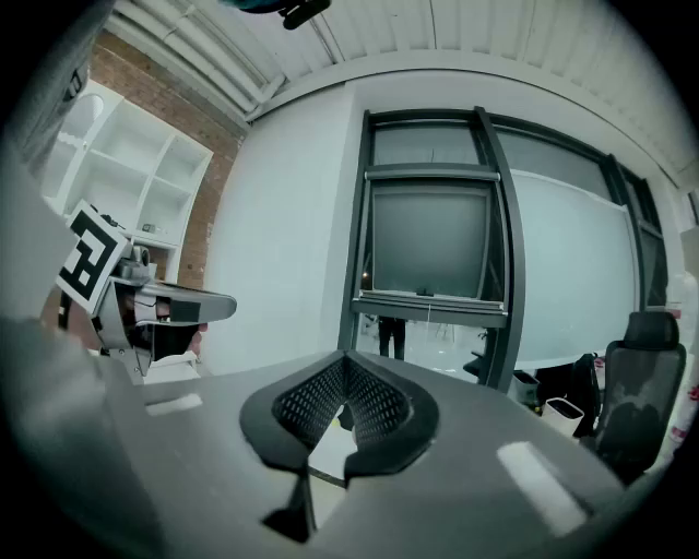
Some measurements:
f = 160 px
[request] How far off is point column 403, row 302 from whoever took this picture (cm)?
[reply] 83.4 centimeters.
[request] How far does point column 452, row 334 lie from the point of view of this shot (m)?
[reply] 0.917 meters.
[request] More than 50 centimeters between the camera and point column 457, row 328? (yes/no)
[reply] Yes.
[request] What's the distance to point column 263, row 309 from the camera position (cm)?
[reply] 82.1 centimeters.
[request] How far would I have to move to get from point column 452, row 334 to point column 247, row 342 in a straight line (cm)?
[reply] 126.2 centimeters.
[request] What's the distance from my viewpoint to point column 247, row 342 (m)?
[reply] 0.847 meters.
